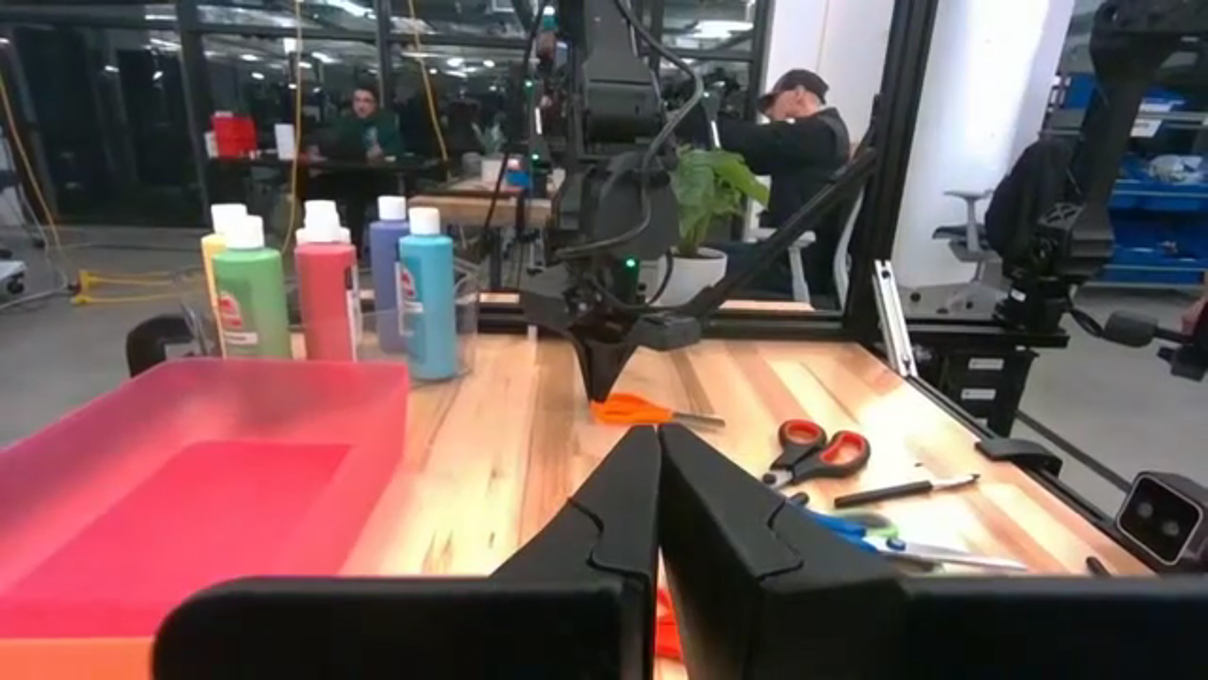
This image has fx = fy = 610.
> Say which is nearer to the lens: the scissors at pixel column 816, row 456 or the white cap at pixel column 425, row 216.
The scissors
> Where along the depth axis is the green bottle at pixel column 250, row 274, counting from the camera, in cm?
48.5 centimetres
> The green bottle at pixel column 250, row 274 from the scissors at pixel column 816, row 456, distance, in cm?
47.8 centimetres
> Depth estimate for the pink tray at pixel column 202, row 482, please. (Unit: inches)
17.3 inches
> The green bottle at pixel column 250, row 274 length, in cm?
10.9 centimetres
